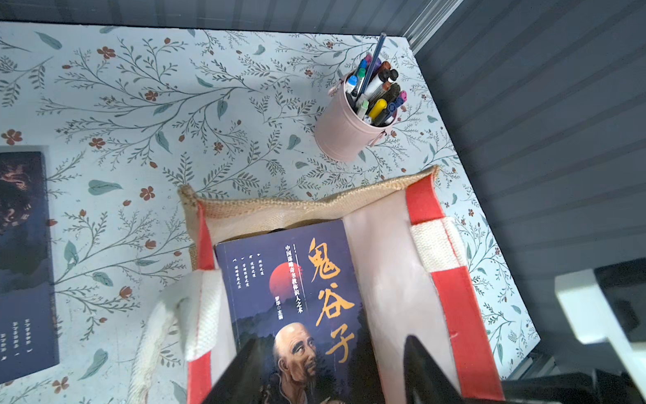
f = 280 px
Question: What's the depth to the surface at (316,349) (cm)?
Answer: around 25.7 cm

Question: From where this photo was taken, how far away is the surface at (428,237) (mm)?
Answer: around 221 mm

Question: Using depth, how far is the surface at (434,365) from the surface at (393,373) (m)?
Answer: around 0.216 m

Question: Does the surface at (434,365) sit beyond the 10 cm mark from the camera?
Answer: no

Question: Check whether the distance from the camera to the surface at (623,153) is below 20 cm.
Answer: no

